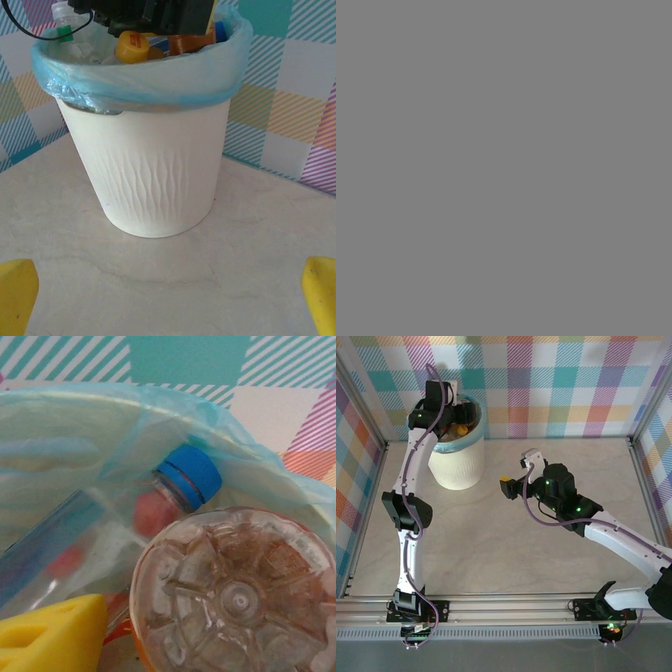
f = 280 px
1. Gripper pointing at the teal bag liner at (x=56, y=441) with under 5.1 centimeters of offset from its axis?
No.
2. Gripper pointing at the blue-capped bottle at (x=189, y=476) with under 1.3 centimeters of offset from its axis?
No.
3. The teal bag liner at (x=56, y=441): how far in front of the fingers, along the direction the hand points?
Approx. 8.1 centimeters.
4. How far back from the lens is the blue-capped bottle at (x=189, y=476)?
Approx. 13.6 centimeters.
